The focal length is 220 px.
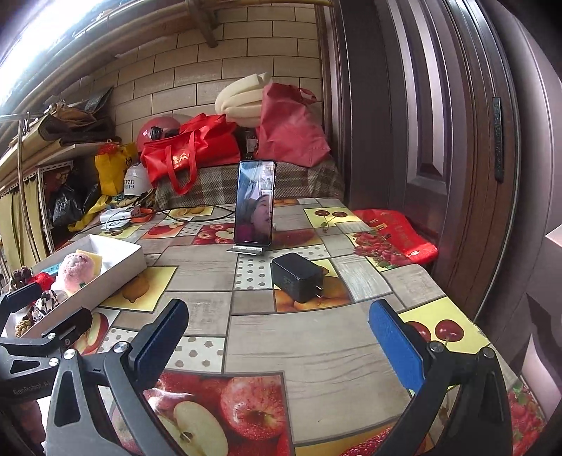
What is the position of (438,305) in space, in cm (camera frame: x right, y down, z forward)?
(20.3, 8.6, 21.0)

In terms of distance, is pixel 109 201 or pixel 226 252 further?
pixel 109 201

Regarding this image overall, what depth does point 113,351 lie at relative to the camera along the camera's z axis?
0.056 meters

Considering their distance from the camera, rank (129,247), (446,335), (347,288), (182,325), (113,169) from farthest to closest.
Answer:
(113,169)
(129,247)
(347,288)
(446,335)
(182,325)

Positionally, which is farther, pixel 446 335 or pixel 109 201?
pixel 109 201

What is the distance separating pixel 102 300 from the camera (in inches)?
9.26

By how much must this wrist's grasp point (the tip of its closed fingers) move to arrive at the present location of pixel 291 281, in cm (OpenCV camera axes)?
(1.5, 1.6, 13.2)

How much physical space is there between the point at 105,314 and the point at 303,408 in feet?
0.906

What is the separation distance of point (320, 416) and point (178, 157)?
832 millimetres

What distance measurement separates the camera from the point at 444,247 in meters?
0.476

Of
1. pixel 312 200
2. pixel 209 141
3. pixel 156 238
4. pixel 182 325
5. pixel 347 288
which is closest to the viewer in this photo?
pixel 182 325

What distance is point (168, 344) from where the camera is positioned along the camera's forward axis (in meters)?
0.080

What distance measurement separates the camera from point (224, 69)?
0.861 metres

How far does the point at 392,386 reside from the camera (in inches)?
5.34

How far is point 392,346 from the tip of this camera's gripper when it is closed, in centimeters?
7.3

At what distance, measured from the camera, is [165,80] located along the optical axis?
0.840m

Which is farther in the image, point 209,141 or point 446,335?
point 209,141

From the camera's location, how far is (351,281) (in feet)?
0.954

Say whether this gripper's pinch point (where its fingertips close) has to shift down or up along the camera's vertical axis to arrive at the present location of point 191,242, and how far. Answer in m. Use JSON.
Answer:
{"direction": "up", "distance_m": 0.027}

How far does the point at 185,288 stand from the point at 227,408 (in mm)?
193

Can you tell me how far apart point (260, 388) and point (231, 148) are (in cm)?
78.2

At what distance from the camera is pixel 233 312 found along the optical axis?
247mm

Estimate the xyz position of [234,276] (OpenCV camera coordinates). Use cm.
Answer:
(-6.6, 5.8, 32.0)

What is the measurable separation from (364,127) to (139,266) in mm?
805

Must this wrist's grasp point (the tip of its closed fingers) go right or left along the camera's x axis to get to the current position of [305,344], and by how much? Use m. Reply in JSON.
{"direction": "right", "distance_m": 0.026}

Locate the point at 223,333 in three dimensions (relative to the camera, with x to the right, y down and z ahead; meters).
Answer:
(-0.059, 0.103, 0.213)

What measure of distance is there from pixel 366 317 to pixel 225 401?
0.569ft
